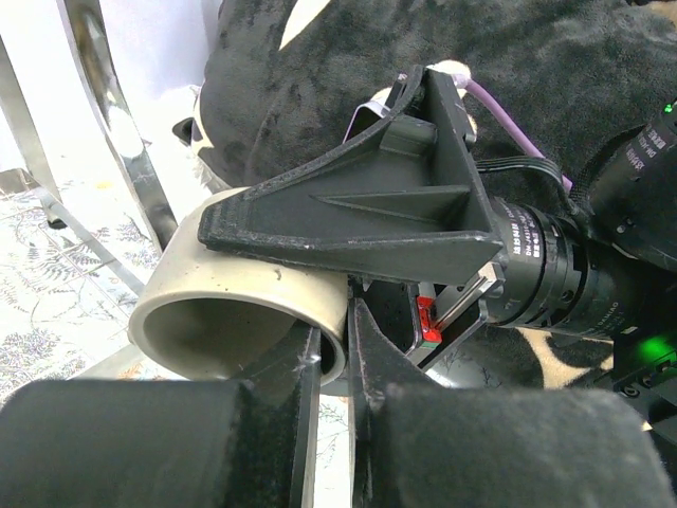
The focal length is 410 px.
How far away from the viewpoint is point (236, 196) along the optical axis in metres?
0.12

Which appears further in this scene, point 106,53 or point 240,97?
point 240,97

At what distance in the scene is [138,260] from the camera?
476 millimetres

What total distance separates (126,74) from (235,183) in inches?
10.79

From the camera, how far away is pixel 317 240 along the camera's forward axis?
0.11 metres

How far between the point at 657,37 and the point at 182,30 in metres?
0.62

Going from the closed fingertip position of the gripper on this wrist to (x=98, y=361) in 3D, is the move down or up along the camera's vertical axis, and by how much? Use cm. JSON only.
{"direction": "down", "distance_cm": 7.5}

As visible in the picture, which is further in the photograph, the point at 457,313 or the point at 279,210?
the point at 457,313

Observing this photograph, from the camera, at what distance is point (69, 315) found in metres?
0.41

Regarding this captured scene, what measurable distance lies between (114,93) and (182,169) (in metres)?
0.35

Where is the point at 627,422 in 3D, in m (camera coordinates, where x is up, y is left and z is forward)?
(-0.013, -0.023, 0.033)

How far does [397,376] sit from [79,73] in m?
0.27

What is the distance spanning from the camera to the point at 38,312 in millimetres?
401

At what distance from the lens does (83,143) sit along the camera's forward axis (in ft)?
2.02

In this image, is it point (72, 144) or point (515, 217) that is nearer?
point (515, 217)

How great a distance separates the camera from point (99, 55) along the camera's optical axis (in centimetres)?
24.3

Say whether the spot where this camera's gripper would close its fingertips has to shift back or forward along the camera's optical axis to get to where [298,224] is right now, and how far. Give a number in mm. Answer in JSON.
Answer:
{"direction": "back", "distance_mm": 33}

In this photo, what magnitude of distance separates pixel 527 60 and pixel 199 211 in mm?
296

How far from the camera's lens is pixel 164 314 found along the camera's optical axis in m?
0.14

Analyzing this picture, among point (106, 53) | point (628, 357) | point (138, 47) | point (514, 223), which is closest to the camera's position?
point (514, 223)

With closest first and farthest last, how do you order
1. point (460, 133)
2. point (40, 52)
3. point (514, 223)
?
point (460, 133) → point (514, 223) → point (40, 52)

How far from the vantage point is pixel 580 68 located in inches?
11.86

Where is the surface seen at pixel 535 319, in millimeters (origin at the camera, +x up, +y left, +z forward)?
(-27, -89, 186)

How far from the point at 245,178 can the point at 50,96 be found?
12.48 inches

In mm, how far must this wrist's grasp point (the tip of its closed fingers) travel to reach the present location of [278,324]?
25

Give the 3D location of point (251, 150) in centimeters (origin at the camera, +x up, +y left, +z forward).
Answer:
(11.9, 9.8, 44.8)

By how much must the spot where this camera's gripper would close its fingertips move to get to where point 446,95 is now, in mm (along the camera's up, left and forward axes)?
(82, -45, 8)
